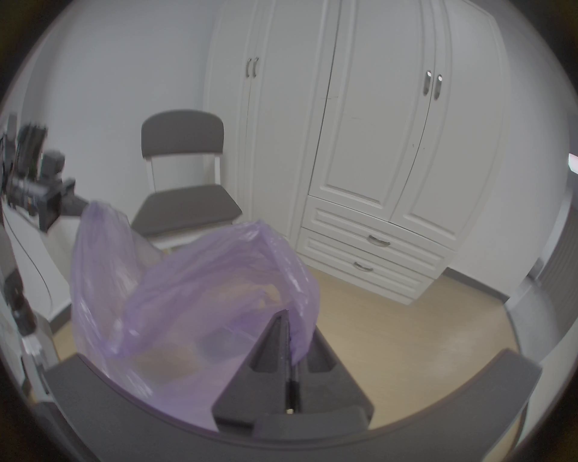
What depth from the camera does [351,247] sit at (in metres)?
0.768

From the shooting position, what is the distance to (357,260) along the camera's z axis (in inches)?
30.92

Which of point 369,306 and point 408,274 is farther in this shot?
point 369,306

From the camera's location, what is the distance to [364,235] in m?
0.702

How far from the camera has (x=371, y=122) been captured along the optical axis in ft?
1.582

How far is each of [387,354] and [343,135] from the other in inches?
38.85

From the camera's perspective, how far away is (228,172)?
0.910 meters

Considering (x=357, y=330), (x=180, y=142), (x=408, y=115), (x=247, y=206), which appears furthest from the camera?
(x=247, y=206)

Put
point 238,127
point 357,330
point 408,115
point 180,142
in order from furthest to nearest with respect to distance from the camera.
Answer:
point 238,127
point 357,330
point 180,142
point 408,115

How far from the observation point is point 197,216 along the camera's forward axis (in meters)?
0.457

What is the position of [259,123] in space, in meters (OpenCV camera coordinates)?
(-0.145, -0.540, 0.678)

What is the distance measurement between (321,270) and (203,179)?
1.219 m

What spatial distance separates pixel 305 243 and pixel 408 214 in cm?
54.9

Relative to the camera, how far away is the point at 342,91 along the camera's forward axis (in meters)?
0.468

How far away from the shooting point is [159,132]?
1.575 feet

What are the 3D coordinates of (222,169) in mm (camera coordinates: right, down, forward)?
(-422, -399, 918)

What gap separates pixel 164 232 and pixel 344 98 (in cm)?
80.0

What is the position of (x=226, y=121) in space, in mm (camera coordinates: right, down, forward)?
(-358, -629, 745)

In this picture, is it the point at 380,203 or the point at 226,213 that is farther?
the point at 380,203

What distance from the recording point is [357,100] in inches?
18.26

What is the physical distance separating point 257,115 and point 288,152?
0.844ft

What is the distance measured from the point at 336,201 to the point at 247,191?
0.527 metres

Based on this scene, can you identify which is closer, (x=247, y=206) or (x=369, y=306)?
(x=369, y=306)
